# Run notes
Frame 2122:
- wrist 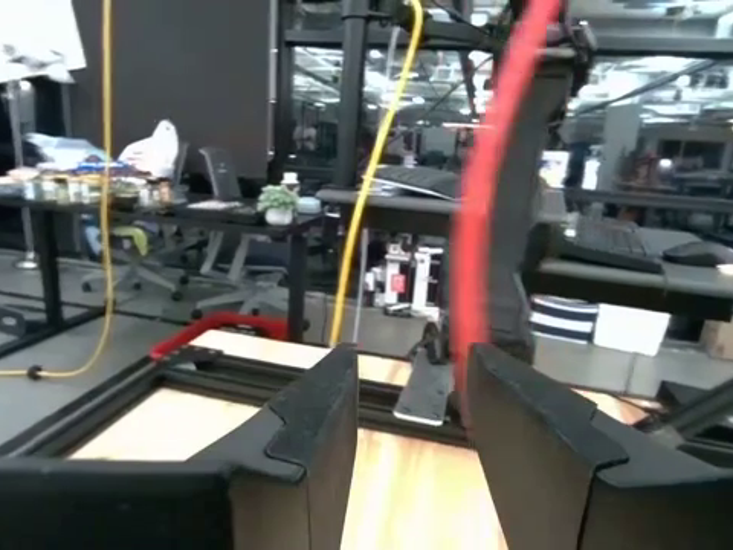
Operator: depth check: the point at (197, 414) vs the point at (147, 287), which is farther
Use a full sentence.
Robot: Seen from the camera, of the point at (197, 414) and the point at (147, 287) the further one is the point at (147, 287).
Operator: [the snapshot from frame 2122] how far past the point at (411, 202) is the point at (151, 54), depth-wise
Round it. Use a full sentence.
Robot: From the viewpoint, the point at (151, 54) is farther than the point at (411, 202) by approximately 234 centimetres.
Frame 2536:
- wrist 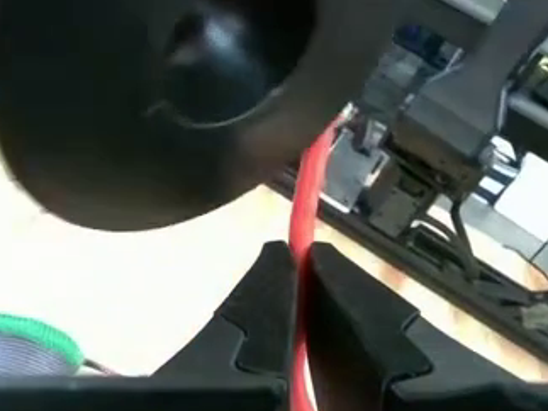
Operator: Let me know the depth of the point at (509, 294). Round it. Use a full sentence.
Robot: The camera sees the point at (509, 294) at a depth of 53 centimetres.
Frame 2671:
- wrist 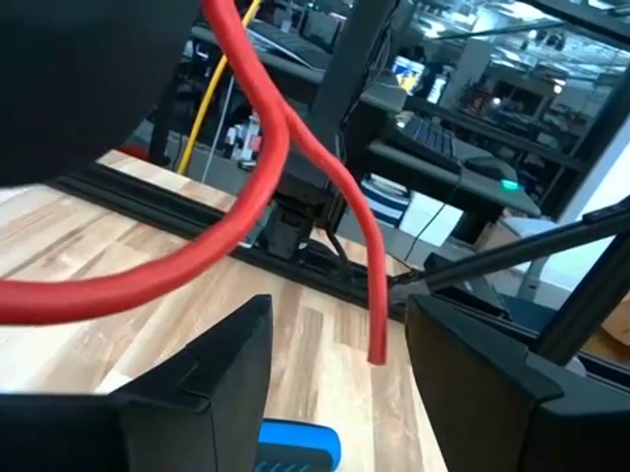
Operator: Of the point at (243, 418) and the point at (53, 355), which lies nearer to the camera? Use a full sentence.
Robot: Of the point at (243, 418) and the point at (53, 355), nearest the camera position is the point at (243, 418).
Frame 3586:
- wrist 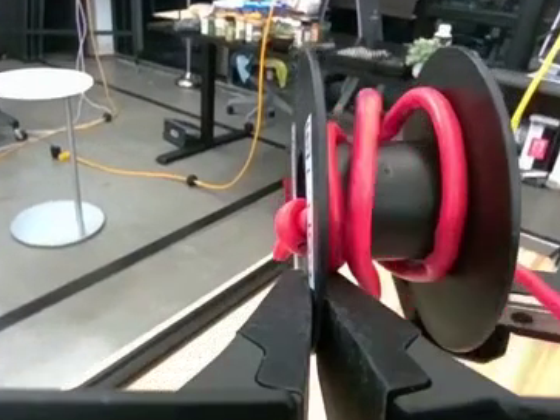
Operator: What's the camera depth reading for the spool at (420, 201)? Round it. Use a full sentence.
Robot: The camera sees the spool at (420, 201) at a depth of 12 centimetres.
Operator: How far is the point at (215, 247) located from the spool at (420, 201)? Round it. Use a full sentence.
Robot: The segment joining the point at (215, 247) and the spool at (420, 201) has a length of 211 centimetres.
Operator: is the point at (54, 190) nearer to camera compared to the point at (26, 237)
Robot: no
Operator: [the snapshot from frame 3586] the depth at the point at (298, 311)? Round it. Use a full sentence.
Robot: The range from the camera to the point at (298, 311) is 8 centimetres.
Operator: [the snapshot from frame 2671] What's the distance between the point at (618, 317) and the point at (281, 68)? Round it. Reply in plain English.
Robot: Straight-line distance, the point at (618, 317) to the point at (281, 68): 106 centimetres.
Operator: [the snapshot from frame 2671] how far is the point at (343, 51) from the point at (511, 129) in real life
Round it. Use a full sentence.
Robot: The point at (511, 129) and the point at (343, 51) are 332 centimetres apart.
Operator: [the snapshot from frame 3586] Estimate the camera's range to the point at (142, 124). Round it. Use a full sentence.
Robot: Looking through the camera, the point at (142, 124) is about 353 centimetres away.
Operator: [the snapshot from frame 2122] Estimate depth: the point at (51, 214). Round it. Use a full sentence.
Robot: The estimated depth of the point at (51, 214) from the camera is 247 centimetres.
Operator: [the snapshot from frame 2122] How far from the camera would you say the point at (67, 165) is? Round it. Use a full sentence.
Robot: Along the camera's viewing axis, the point at (67, 165) is 211 centimetres out.
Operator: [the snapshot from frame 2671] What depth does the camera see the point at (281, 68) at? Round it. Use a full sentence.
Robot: The distance between the lens and the point at (281, 68) is 85 centimetres.
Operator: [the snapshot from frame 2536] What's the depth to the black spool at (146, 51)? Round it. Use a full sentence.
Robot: The black spool at (146, 51) has a depth from the camera of 6 centimetres.
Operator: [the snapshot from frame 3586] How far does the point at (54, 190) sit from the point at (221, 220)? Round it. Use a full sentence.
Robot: The segment joining the point at (221, 220) and the point at (54, 190) has a length of 90 centimetres.
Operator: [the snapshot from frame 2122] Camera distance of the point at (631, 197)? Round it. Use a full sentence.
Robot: In camera coordinates, the point at (631, 197) has a depth of 322 centimetres.
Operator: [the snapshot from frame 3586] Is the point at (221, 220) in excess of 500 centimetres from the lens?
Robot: no
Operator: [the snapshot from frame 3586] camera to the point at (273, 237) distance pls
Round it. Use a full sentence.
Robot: The point at (273, 237) lies at roughly 233 centimetres from the camera.
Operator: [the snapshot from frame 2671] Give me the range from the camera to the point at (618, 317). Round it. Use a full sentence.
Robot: The camera sees the point at (618, 317) at a depth of 114 centimetres.
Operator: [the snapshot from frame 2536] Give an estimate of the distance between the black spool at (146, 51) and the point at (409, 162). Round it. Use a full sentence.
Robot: The direct distance between the black spool at (146, 51) and the point at (409, 162) works out to 46 centimetres.
